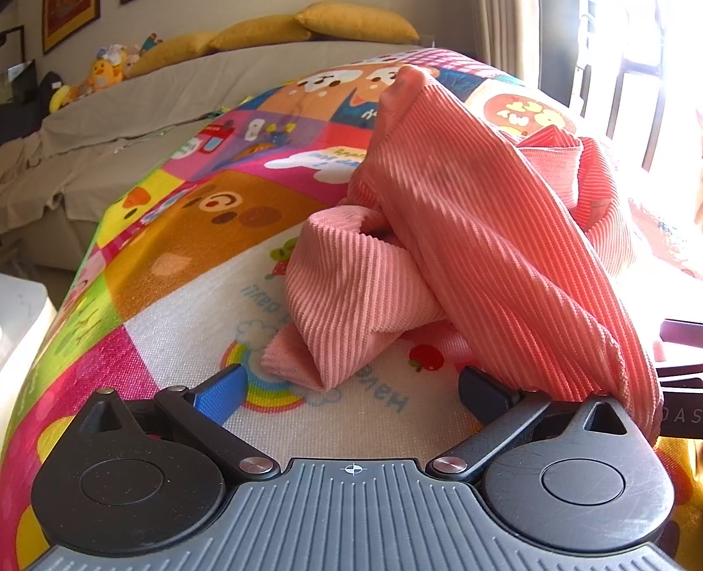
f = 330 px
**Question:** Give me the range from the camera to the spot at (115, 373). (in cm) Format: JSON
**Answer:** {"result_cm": 14.5}

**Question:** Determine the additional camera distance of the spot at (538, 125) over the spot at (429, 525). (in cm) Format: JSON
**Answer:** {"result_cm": 28.9}

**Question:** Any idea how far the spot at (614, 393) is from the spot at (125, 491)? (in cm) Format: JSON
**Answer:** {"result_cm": 13.2}

